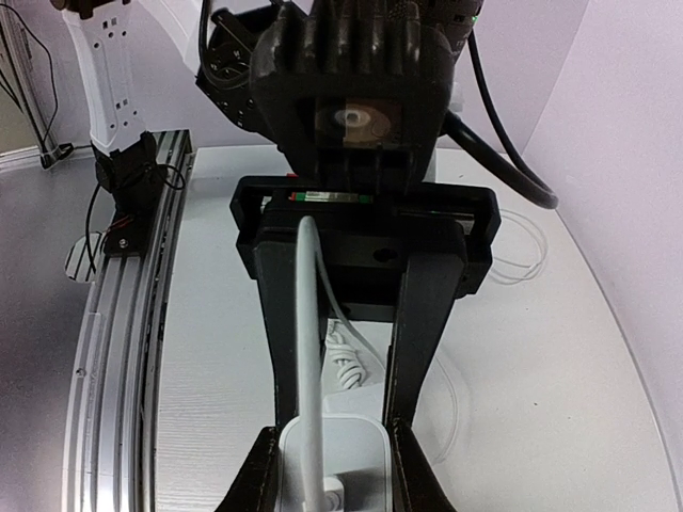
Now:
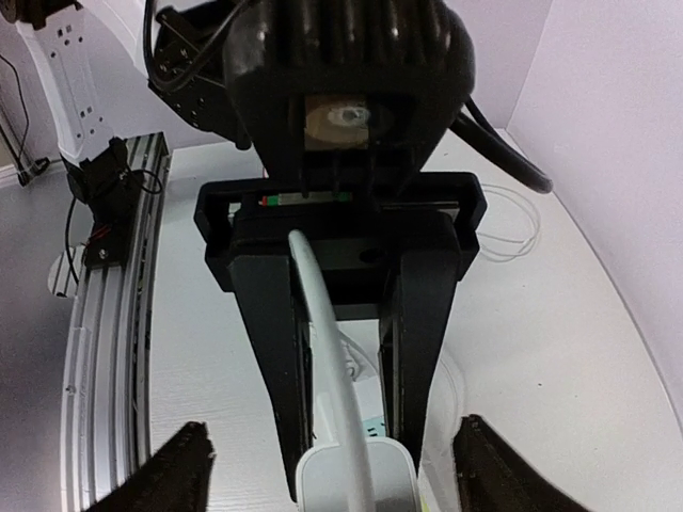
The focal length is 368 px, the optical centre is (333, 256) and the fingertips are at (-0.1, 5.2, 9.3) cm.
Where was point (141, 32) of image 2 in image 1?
[196, 30]
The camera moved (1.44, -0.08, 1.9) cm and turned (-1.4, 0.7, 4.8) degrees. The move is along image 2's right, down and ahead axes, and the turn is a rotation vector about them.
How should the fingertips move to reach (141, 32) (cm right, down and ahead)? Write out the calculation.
Same point in image 1: (196, 30)
Lens distortion: too large to triangulate
Depth ≈ 16.7 cm
Right of the camera ≈ -11.3 cm
Down from the camera ≈ -13.1 cm
Offset = (right, down, depth) - fingertips = (-11.3, -13.1, 16.7) - (-0.1, 5.2, 9.3) = (-11.2, -18.3, 7.4) cm
Between the fingers? no
